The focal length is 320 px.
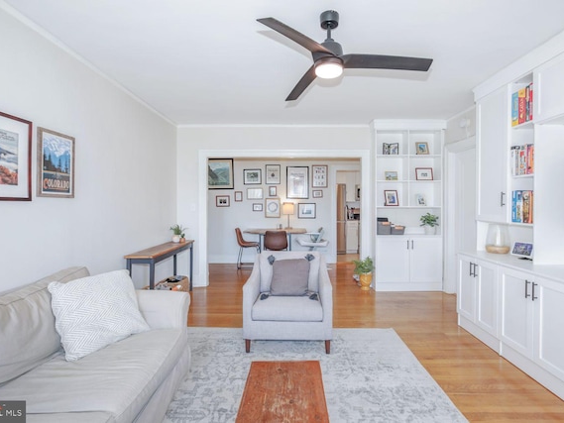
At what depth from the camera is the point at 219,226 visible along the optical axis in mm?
7288

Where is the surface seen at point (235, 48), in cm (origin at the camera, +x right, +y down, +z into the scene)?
(-37, -130, 253)

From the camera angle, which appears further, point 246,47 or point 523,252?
point 523,252

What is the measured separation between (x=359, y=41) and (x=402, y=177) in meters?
3.05

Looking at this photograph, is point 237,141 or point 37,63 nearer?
point 37,63

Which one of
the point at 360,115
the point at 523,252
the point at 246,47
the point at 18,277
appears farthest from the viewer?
the point at 360,115

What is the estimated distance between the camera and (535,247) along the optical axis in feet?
8.63

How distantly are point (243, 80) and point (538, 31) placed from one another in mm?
2374

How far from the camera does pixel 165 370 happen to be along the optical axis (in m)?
1.77

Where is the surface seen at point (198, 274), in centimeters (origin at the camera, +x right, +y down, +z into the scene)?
(-134, 102, 511)

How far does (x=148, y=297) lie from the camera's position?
225 centimetres

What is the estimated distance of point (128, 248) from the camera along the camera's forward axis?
136 inches

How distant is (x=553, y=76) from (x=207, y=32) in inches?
101

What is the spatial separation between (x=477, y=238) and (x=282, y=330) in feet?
7.61

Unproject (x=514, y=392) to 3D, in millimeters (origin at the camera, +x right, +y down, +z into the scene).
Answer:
(1610, 1256, 2252)

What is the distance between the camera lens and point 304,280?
10.0 feet

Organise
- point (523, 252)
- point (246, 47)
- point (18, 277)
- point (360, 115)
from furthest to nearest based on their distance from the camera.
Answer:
1. point (360, 115)
2. point (523, 252)
3. point (246, 47)
4. point (18, 277)

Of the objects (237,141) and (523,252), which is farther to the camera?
(237,141)

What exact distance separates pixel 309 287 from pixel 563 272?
1.96 metres

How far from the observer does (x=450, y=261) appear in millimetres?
4681

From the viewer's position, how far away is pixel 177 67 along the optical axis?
2894mm

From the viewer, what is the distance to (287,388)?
157 centimetres

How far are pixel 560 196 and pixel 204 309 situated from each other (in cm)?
370
